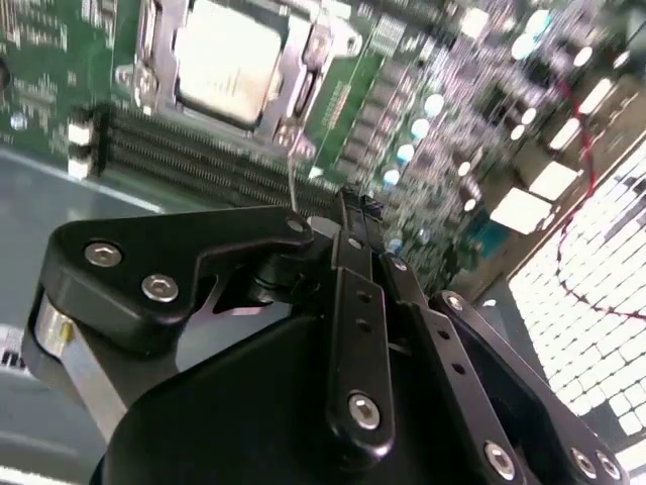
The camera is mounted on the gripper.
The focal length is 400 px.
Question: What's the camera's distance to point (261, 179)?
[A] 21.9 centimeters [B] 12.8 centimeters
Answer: [A]

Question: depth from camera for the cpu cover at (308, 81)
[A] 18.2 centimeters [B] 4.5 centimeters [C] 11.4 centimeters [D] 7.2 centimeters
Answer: [A]

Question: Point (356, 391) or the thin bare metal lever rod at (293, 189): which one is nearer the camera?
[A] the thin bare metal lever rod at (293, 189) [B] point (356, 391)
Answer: [B]

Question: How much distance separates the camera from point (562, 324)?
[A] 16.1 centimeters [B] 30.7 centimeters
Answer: [A]

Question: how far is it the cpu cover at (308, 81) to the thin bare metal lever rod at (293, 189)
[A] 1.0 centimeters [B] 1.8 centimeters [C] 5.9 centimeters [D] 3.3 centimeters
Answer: [C]

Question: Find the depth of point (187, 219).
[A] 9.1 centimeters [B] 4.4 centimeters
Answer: [A]

